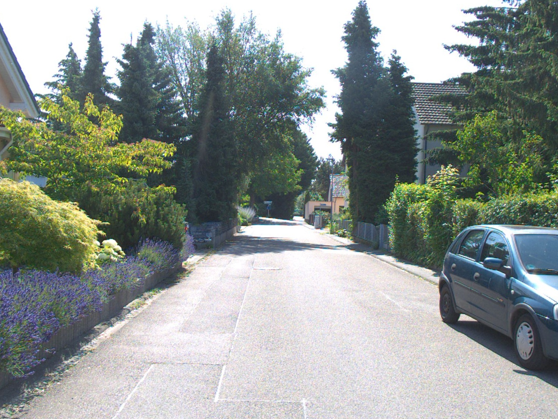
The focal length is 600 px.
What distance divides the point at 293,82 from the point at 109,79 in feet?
32.8

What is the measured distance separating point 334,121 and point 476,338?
89.0ft

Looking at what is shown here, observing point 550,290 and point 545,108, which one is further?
point 545,108

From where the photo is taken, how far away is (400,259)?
19.7 meters

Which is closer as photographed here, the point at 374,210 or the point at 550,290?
the point at 550,290

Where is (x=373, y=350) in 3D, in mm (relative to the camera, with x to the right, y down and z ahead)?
(999, 1433, 6423)

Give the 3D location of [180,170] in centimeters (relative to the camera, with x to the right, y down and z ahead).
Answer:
(-451, -171, 2746)

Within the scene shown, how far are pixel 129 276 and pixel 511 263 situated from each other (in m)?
5.02

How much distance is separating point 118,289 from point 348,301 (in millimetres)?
3797

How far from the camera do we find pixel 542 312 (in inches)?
241

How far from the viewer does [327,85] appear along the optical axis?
33.4 metres

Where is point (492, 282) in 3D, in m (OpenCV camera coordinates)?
(2.58, 0.84, 7.34)

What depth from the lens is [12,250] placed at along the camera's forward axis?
6799 millimetres

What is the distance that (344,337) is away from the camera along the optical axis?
722cm

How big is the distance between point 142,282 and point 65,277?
3590 millimetres

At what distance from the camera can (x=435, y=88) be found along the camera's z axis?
3993 cm

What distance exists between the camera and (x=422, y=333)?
24.9 feet

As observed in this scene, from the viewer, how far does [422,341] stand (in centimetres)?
716

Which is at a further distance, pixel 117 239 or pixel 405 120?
pixel 405 120

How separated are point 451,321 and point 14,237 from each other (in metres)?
5.89

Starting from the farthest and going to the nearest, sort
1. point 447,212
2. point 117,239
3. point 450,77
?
point 450,77 → point 447,212 → point 117,239

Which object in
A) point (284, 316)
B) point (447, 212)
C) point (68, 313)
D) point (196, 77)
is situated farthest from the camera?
point (196, 77)

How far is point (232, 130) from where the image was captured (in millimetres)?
28535
